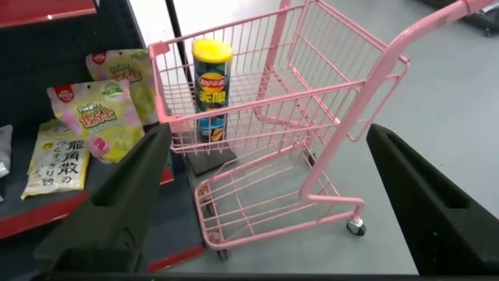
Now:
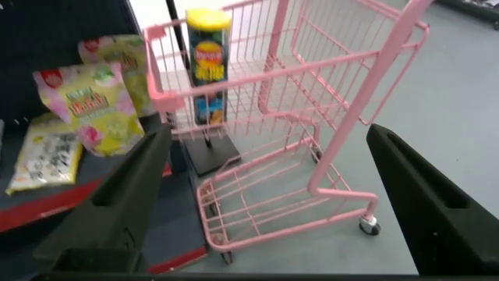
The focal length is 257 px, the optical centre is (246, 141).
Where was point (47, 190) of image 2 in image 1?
[58, 195]
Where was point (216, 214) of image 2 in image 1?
[213, 214]
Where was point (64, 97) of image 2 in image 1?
[75, 110]
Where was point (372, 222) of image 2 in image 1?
[358, 224]
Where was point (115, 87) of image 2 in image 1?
[123, 102]
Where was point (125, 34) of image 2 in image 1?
[131, 49]
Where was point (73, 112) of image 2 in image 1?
[83, 125]
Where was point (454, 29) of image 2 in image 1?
[447, 34]
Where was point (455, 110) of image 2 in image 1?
[443, 116]
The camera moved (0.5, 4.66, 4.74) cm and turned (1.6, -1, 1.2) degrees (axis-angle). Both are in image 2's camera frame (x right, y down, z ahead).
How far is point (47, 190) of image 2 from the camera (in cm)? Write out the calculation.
In image 1: (58, 195)
Lens distortion: small
With the camera's turn undone = (58, 195) rotated by (-1.6, 1, -1.2) degrees = (65, 206)
Disparity in x = 65 − 47 = 18 px
Pixels from centre = 65 − 246 = -181 px
Depth = (focal length × move right − pixels from centre × move ahead) ÷ disparity = (257 × 0.5 − (-181) × 4.74) ÷ 18 = (128.5 − (-857.94)) ÷ 18 = 986.44 ÷ 18 = 54.8 cm
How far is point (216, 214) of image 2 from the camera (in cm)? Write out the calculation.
In image 1: (213, 214)
Lens distortion: small
With the camera's turn undone = (213, 214) rotated by (-1.6, 1, -1.2) degrees = (219, 222)
Disparity in y = 222 − 214 = 8 px, too small to triangulate
Depth by eye ≈ 98.9 cm
